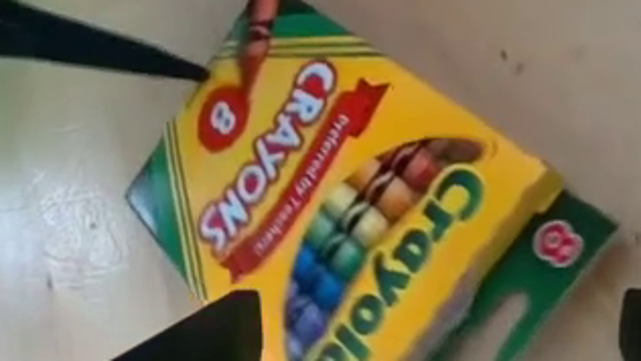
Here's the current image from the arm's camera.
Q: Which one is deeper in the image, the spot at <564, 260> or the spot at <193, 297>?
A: The spot at <193, 297>.
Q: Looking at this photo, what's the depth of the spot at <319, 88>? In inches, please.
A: Approx. 5.8 inches.
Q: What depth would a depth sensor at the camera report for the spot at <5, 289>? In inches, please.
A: Approx. 8.9 inches.
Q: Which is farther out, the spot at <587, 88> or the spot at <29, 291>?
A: The spot at <29, 291>.
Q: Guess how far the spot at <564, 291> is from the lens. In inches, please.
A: Approx. 4.2 inches.
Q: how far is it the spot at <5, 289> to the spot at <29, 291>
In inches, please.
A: Approx. 0.6 inches.
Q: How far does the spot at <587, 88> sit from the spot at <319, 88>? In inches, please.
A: Approx. 2.2 inches.
